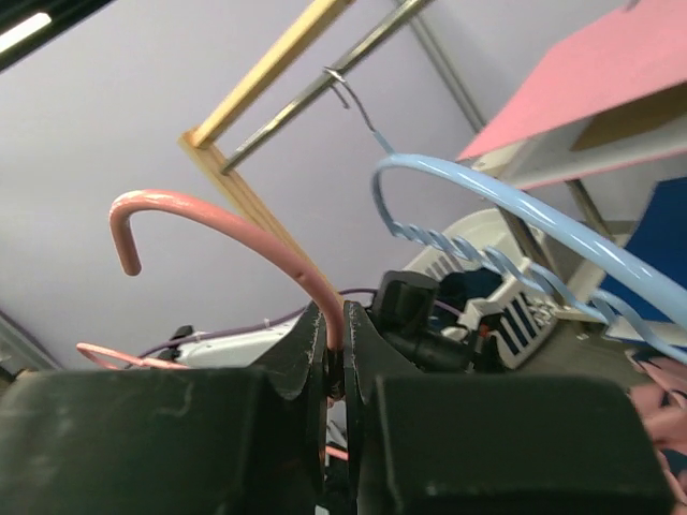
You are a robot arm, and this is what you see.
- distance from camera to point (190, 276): 82.9 cm
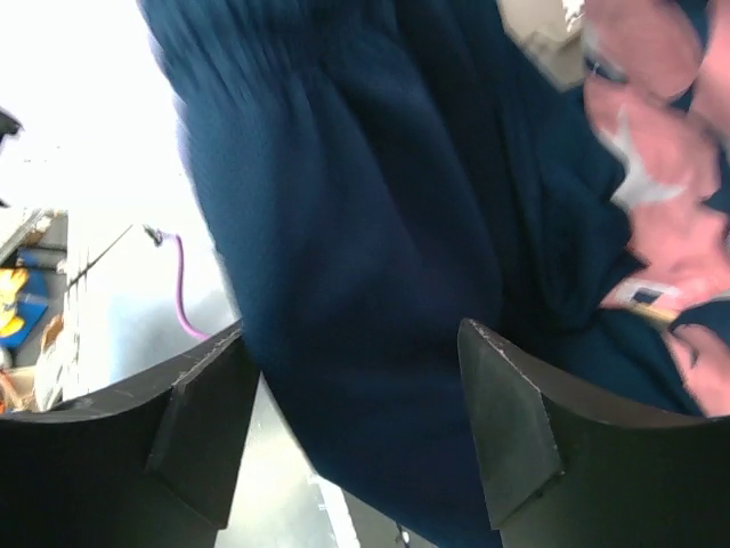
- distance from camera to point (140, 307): 74.2 cm
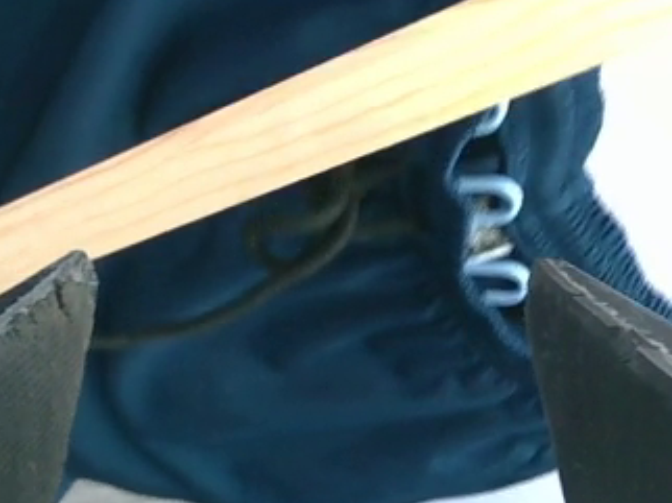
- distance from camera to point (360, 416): 37.8 cm
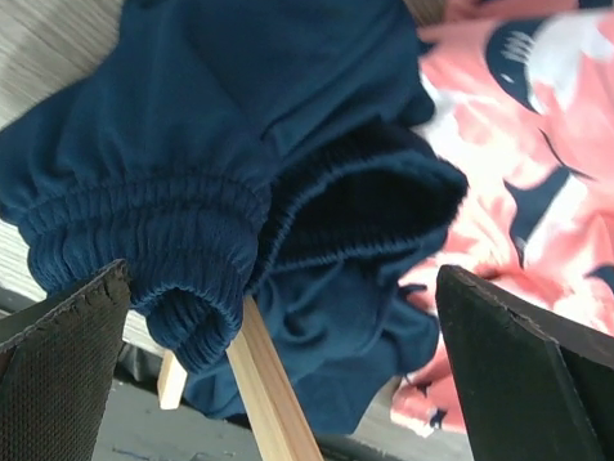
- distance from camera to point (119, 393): 36.6 cm
